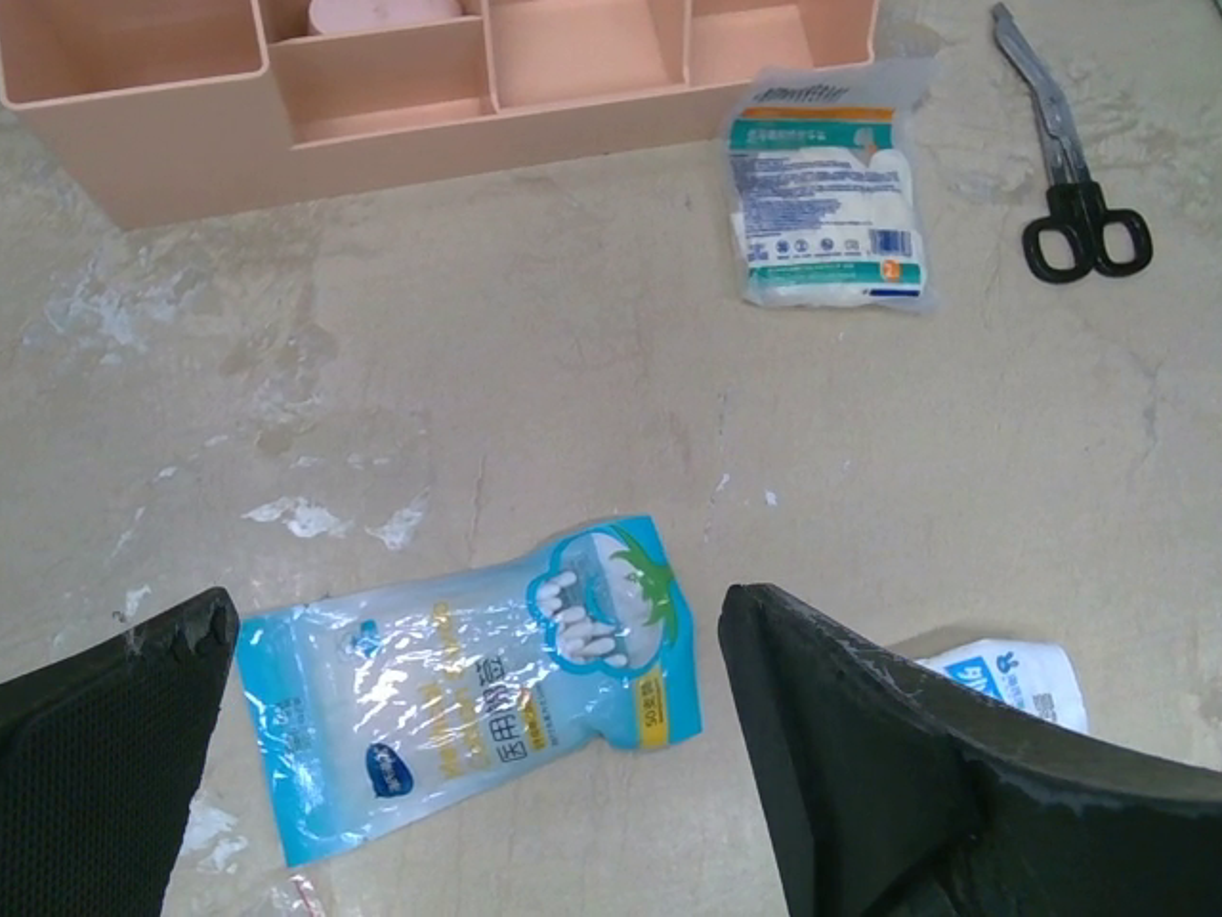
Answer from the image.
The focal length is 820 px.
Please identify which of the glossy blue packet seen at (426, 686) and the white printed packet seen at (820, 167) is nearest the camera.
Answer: The glossy blue packet, it seems.
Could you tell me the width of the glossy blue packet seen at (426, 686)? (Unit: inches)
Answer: Somewhere near 3.2 in.
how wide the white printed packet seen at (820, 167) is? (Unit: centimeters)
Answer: Looks like 8.4 cm.
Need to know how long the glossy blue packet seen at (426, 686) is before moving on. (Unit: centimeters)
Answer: 17.3 cm end to end.
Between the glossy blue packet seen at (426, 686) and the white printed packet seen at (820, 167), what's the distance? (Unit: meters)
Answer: Just about 0.281 m.
